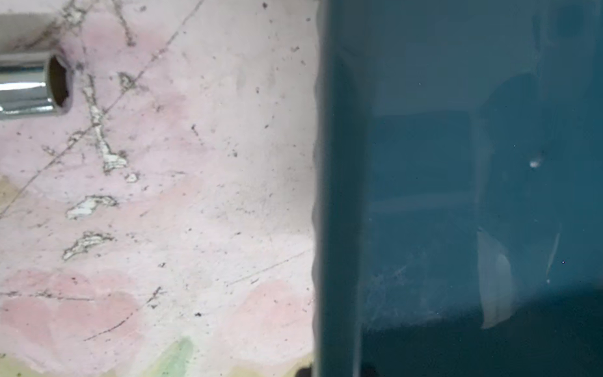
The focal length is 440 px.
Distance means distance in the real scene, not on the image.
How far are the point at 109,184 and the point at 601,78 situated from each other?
169mm

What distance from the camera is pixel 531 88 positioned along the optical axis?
130 millimetres

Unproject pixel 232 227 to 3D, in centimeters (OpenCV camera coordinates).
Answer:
(-2.8, 1.4, 18.5)

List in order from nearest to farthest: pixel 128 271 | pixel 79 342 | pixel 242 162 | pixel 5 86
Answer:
1. pixel 5 86
2. pixel 242 162
3. pixel 128 271
4. pixel 79 342

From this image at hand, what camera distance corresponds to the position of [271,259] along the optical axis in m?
0.201

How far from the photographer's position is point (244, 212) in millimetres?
181

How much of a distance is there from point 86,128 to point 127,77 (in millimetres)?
23

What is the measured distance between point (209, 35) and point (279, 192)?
6.5 centimetres

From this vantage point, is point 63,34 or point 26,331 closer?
point 63,34

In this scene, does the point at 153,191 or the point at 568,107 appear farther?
the point at 153,191

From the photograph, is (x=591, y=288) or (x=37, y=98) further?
(x=591, y=288)

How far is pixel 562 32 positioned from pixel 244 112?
4.09 inches

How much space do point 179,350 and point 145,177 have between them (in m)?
0.106

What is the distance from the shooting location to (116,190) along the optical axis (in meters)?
0.166

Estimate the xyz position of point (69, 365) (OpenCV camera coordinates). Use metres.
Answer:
(-0.109, 0.077, 0.227)

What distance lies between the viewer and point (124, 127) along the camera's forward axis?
0.493 ft

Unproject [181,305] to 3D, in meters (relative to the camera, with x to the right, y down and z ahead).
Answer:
(-0.054, 0.049, 0.211)

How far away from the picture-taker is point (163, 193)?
0.170 m

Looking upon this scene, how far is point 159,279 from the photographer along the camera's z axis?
0.198m

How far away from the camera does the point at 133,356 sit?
0.755ft

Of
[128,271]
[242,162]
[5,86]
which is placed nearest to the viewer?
[5,86]

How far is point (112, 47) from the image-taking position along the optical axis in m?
0.133
